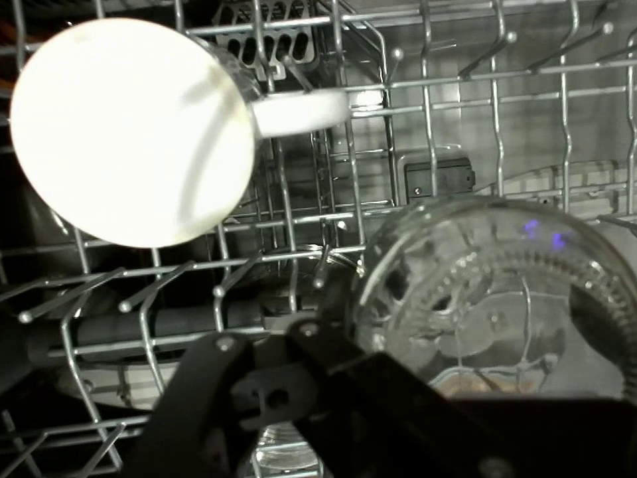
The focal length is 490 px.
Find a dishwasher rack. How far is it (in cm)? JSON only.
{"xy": [295, 224], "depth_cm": 29.7}
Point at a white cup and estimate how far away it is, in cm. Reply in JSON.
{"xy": [142, 120], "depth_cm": 17.1}
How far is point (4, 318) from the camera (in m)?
0.259
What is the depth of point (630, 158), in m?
0.298
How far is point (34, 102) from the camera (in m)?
0.164
